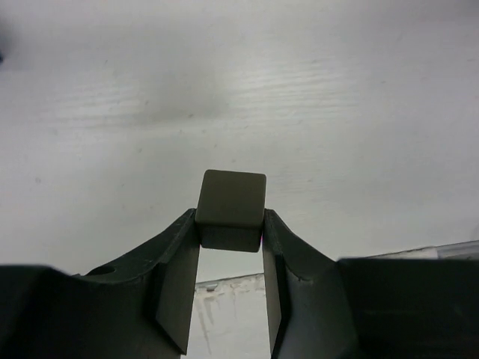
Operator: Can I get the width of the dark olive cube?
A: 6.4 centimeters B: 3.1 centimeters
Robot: B
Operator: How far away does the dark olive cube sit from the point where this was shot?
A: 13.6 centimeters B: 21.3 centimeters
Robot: A
